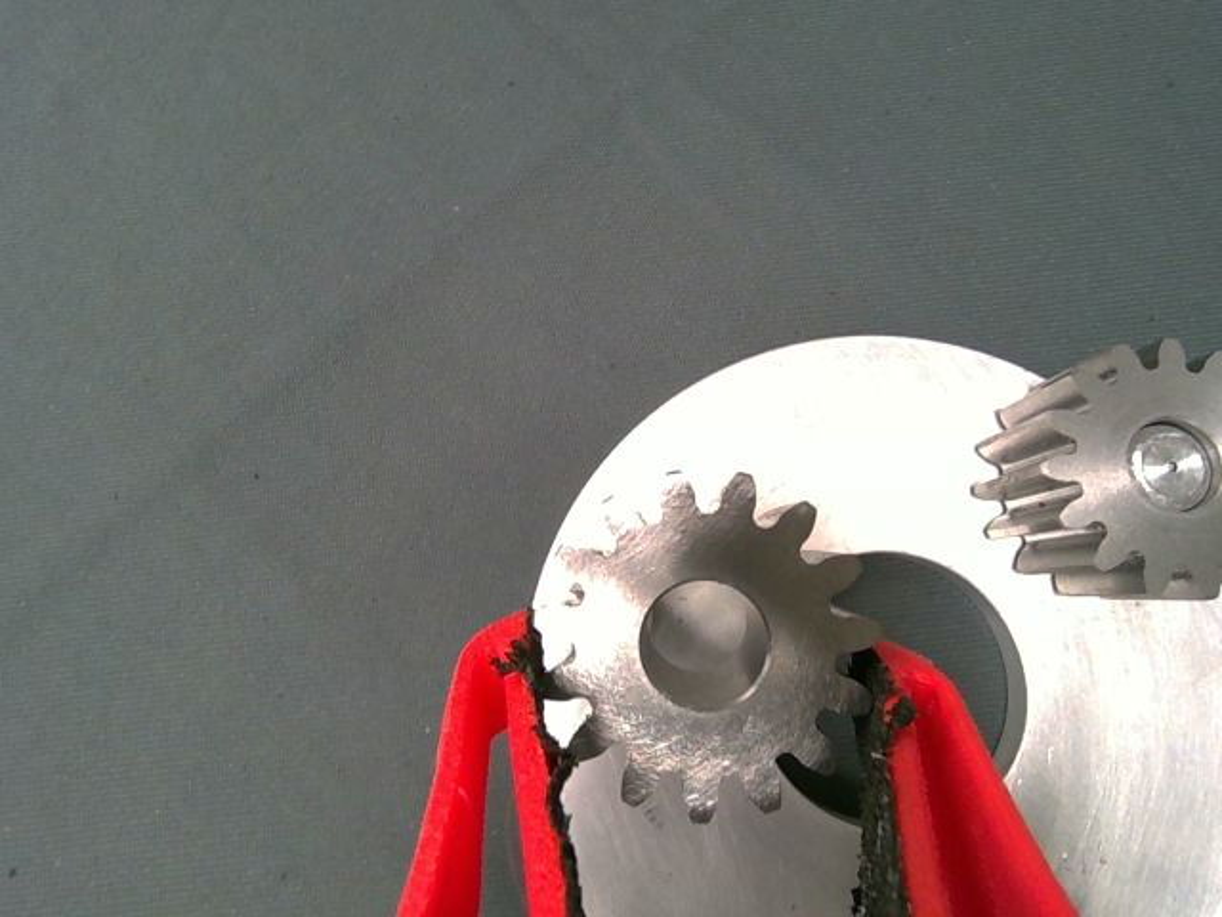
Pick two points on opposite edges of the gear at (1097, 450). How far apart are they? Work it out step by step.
Physical size ~ 4.0 cm
Opposite edges: (1097, 356), (1097, 595)
Size in the image = 595 - 356 = 239 px
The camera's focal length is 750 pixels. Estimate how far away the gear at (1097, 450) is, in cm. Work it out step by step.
Depth = focal length * physical size / size in the image = 750 * 4.0 / 239 = 12.6 cm
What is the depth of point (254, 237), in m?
0.159
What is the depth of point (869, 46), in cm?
16.7
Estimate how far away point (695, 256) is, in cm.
15.8
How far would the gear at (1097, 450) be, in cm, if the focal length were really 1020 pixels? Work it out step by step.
Depth = focal length * physical size / size in the image = 1020 * 4.0 / 239 = 17.1 cm
